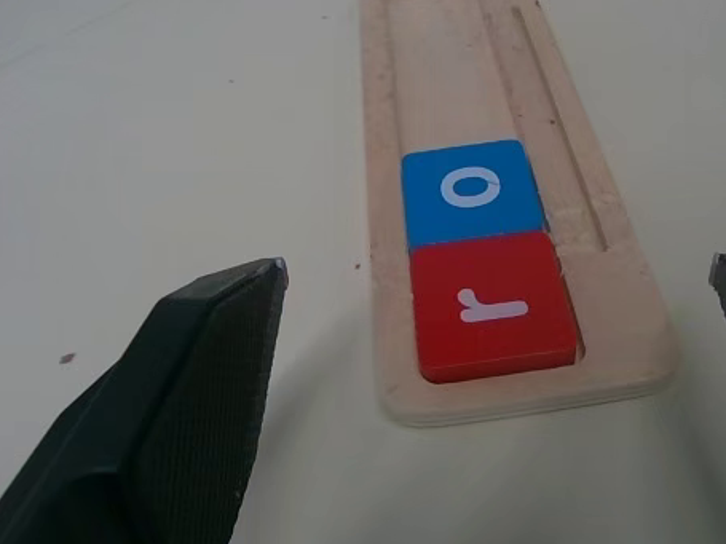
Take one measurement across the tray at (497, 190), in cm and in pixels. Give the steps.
Physical size: about 6.3 cm
Endpoints: (367, 210), (612, 174)
Size in pixels = sqrt((612 - 367)^2 + (210 - 174)^2) = 248 px
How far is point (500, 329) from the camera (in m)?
0.124
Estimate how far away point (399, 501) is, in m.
0.113
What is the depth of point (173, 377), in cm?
6.5
